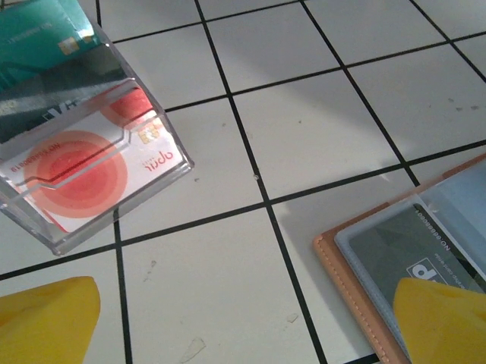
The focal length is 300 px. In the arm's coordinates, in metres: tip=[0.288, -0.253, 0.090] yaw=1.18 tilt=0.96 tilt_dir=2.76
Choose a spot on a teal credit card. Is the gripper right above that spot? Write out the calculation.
Teal credit card: pixel (44, 33)
Spot straight below the gripper: (247, 316)
Gap right in the image ≈ -0.128 m
Gap up in the image ≈ 0.158 m
Image right, in the arm's axes = (cos(yaw), sin(yaw)) = (cos(1.18), sin(1.18)) = (0.381, 0.925)
Image up, in the arm's axes = (-sin(yaw), cos(yaw)) = (-0.925, 0.381)
Move = gap right · image right + gap up · image up = -0.128 · (0.381, 0.925) + 0.158 · (-0.925, 0.381) = (-0.195, -0.058) m
Target = tip + move = (0.288, -0.253) + (-0.195, -0.058) = (0.093, -0.311) m
Length of the move = √((-0.195)² + (-0.058)²) = 0.203 m
Lined up (within 0.02 m)? 0.203 ≥ 0.02, so no
